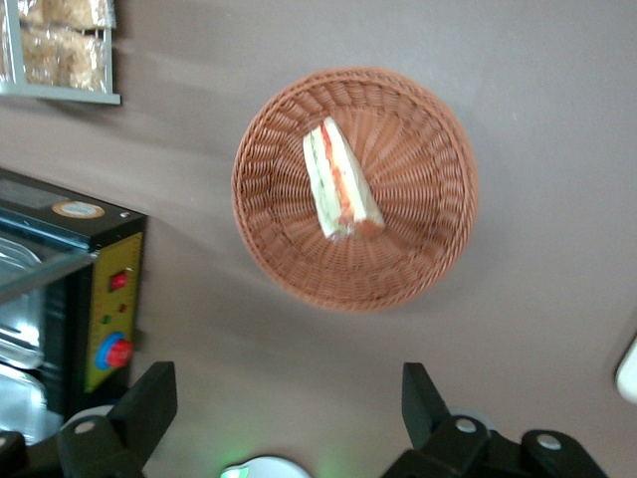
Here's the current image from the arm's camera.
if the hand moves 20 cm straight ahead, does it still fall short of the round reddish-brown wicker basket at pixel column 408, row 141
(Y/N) Y
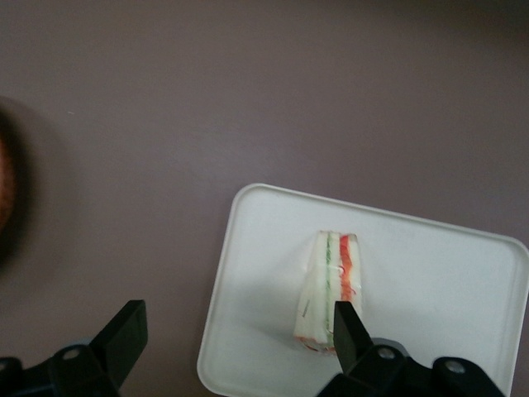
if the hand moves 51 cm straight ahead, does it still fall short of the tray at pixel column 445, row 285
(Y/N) N
